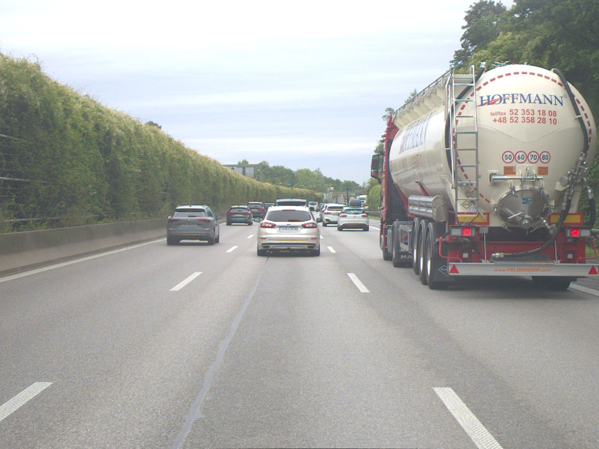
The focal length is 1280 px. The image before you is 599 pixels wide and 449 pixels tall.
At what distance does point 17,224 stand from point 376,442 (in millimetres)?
21818

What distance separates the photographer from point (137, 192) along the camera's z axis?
48.8 m

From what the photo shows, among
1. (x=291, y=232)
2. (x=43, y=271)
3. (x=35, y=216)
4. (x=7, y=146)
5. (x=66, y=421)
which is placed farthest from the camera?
(x=291, y=232)

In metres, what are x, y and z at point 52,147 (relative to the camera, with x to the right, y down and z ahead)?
(-6.46, -2.01, 33.68)

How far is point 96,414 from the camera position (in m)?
9.21

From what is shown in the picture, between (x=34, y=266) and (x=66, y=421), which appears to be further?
(x=34, y=266)

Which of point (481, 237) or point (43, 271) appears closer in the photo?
point (481, 237)

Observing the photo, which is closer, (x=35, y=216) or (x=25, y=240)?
(x=25, y=240)

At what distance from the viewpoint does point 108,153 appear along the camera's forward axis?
1645 inches

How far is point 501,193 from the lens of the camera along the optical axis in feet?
63.8

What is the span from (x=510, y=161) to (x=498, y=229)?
3.66 ft

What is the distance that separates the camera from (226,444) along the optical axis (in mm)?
8104

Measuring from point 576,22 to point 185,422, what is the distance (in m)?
33.5

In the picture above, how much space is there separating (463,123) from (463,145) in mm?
334

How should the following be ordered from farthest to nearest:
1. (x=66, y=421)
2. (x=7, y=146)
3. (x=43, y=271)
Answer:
(x=7, y=146), (x=43, y=271), (x=66, y=421)

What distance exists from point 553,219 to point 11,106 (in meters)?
15.2

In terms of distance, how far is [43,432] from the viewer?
27.8 ft

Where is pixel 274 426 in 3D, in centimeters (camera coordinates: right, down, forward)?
(-17, 137, 878)

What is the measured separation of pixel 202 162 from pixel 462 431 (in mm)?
70112

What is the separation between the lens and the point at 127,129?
147ft

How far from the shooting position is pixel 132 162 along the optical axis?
46.2 meters

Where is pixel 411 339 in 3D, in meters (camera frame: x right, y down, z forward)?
(1.26, 1.28, 14.39)

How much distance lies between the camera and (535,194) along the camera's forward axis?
19.2 metres
